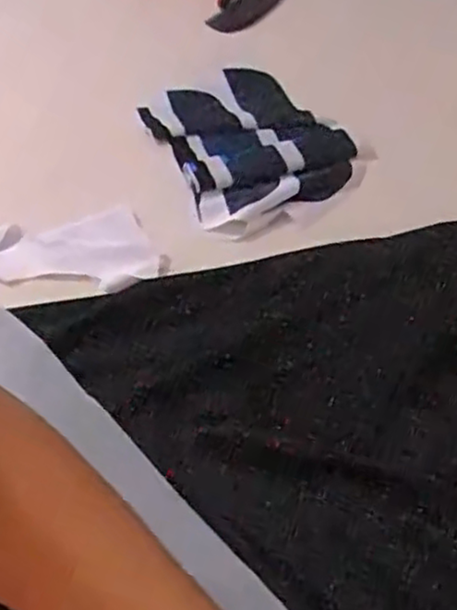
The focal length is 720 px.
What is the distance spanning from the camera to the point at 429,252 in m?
0.522

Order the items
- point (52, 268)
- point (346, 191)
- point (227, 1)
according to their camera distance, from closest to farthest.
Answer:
point (52, 268)
point (346, 191)
point (227, 1)

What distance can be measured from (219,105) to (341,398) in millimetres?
310

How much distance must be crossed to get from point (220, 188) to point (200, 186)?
0.017 metres

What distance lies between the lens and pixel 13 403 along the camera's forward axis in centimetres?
32.4

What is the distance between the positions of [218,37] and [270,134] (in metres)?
0.261

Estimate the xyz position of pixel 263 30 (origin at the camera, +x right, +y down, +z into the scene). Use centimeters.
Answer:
(3.9, -30.4, 78.3)

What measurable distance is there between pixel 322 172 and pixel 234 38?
0.301 m

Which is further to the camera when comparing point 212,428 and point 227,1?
point 227,1

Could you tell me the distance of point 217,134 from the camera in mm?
634

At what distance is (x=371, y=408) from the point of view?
0.475 meters

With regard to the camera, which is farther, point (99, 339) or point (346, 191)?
point (346, 191)

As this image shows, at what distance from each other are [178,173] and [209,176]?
0.090ft

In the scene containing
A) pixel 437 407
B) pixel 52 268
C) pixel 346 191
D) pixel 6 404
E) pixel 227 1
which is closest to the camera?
pixel 6 404

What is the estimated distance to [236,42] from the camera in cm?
81.8

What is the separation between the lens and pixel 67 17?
901mm

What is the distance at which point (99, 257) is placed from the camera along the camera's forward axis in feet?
1.733

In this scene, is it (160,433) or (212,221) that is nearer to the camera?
(160,433)

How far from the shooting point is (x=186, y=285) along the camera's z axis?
0.509 m

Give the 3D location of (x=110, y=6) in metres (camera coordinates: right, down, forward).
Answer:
(-0.147, -0.369, 0.874)

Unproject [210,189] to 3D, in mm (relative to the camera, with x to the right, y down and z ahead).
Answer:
(-14, -95, 581)

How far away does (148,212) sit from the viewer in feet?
1.863

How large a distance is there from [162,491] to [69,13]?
700mm
